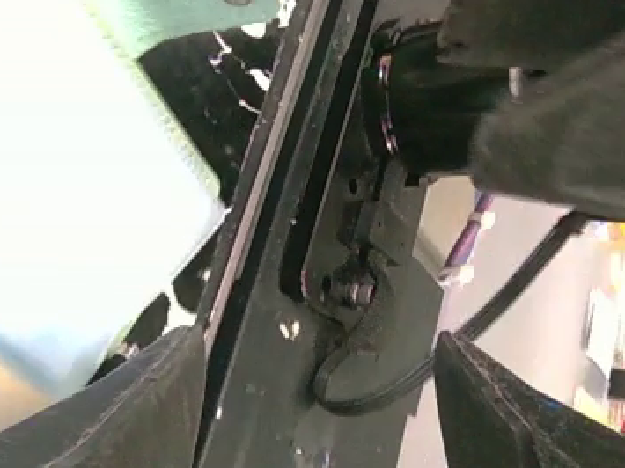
**Question:** Need to know if the spot at [198, 298] is further from the camera than the spot at [277, 4]. Yes or no?
**Answer:** Yes

**Question:** Please verify whether the lens is less than 37 cm from the spot at [43, 162]. Yes or no?
**Answer:** Yes

**Question:** Find the distance between the spot at [36, 159] and the spot at [493, 32]. I need it in centimetres.
**Answer:** A string stretched from the spot at [36, 159] to the spot at [493, 32] would measure 9.9 cm.

**Question:** Which has more distance from the camera: the spot at [36, 159] or the spot at [544, 414]?
**Answer:** Between the spot at [36, 159] and the spot at [544, 414], the one that lies farther from the camera is the spot at [36, 159].

**Question:** How far apart are the spot at [198, 298] and the spot at [544, 414] in real space, point to point, in centimetres?
**Answer:** The vector from the spot at [198, 298] to the spot at [544, 414] has a length of 12.9 cm.

